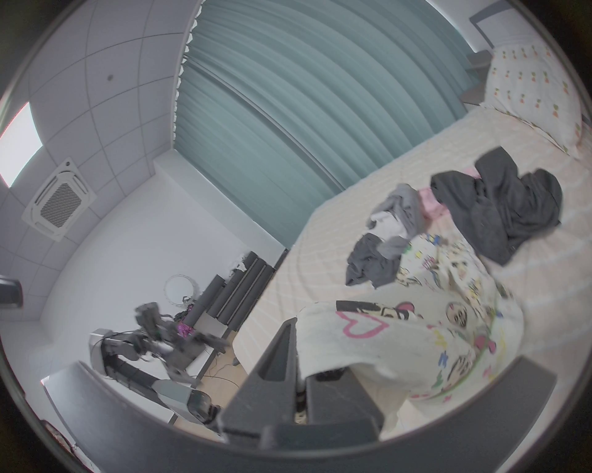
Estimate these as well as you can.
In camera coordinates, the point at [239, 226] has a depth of 258.6cm.
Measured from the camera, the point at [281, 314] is 75.0cm away.
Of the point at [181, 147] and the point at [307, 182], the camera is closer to the point at [307, 182].
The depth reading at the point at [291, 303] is 75.4cm.
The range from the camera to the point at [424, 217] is 41.8cm.
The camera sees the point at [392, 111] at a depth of 87.8cm.
